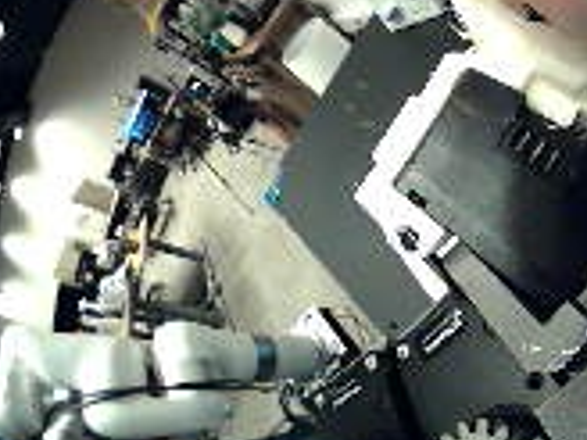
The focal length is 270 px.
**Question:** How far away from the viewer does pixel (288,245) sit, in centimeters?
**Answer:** Roughly 184.1 cm

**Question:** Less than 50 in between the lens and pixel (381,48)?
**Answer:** Yes

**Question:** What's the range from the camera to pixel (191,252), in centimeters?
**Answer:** Roughly 267.5 cm

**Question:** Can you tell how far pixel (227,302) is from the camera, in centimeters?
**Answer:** Roughly 223.4 cm

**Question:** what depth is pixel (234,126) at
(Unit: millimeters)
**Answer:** Roughly 2999 mm

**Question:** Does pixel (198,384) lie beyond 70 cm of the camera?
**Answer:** No

